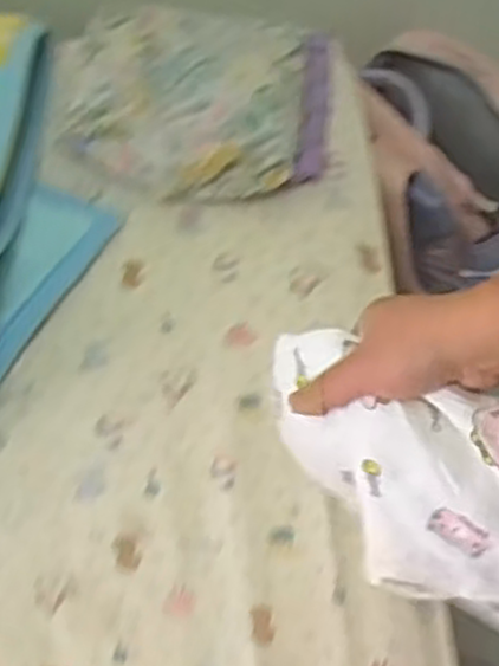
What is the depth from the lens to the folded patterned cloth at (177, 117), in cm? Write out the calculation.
Opposite edges: (61, 106), (330, 106)
Actual size parallel to the image plane ~ 25.1 cm
Apparent size = 330 - 61 = 269 px
Focal length ~ 920 px
Depth = focal length * actual size / apparent size = 920 * 25.1 / 269 = 85.8 cm
